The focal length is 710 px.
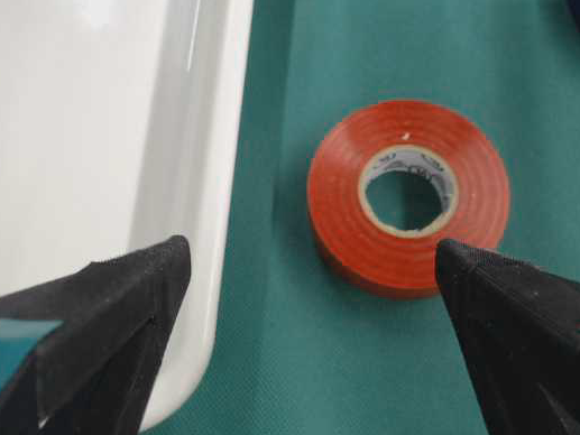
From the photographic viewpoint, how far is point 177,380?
215mm

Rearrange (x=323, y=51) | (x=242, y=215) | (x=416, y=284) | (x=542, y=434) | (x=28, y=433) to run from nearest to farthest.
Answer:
1. (x=28, y=433)
2. (x=542, y=434)
3. (x=416, y=284)
4. (x=242, y=215)
5. (x=323, y=51)

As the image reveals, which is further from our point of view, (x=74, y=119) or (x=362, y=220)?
(x=74, y=119)

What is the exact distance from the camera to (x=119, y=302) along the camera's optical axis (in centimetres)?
12.0

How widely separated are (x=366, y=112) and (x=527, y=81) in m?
0.077

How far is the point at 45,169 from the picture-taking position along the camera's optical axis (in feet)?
0.915

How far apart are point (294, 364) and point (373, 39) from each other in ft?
0.460

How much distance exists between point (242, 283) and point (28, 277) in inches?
3.12

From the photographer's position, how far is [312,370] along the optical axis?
0.255m

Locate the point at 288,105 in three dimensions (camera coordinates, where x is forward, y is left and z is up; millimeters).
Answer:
(291, 0, 45)

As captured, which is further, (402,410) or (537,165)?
(537,165)

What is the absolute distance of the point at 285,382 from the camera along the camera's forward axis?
25.4 cm

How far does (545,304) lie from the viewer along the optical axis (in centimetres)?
10.9

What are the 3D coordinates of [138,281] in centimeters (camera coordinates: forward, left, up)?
(13.0, 2.7, -1.2)

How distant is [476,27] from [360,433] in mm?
175

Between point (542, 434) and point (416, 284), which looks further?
point (416, 284)

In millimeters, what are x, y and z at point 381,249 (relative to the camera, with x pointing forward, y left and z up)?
(252, -33, -11)

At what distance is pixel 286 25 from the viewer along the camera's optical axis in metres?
0.303

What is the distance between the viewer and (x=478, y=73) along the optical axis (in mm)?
298

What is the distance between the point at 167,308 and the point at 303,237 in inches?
5.09

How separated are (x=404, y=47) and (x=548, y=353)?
8.69 inches

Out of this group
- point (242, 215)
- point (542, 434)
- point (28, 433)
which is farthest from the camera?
point (242, 215)

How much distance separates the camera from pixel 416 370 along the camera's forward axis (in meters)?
0.256
